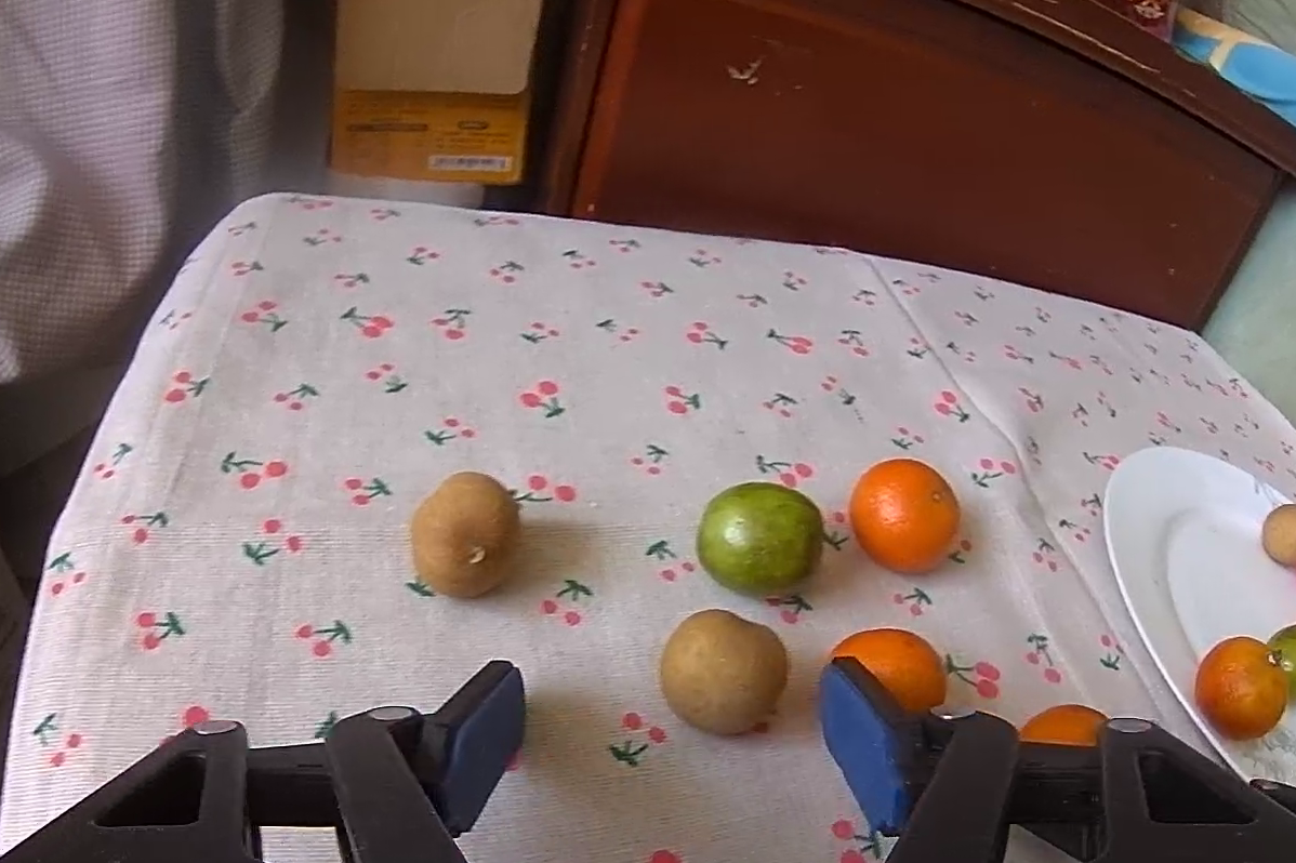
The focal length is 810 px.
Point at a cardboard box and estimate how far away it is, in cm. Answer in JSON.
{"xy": [440, 14], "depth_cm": 40.3}
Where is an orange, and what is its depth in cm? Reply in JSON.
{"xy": [903, 507], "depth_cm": 21.8}
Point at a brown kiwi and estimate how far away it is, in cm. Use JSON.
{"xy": [464, 532], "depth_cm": 17.3}
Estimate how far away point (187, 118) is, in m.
0.340
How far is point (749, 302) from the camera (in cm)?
32.2
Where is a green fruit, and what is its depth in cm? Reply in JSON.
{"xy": [759, 536], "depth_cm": 19.5}
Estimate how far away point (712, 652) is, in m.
0.166
